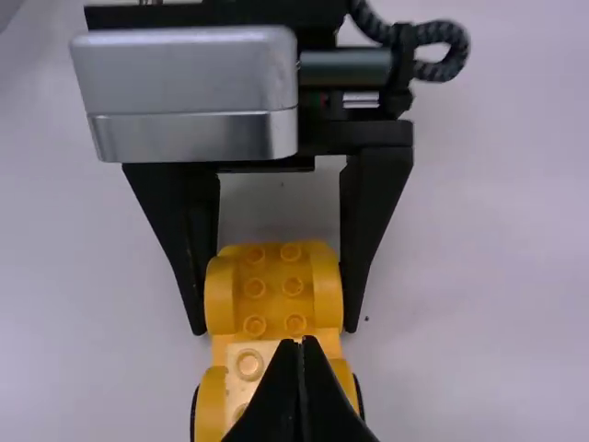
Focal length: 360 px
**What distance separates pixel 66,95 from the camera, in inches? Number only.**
10.3

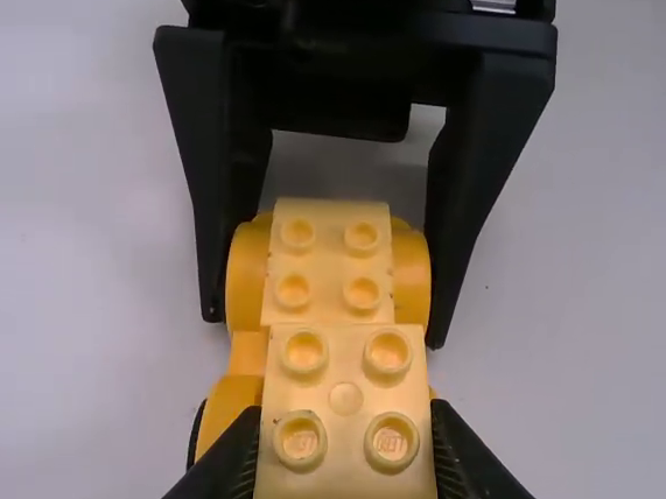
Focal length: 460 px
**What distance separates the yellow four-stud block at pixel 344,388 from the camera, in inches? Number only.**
3.4

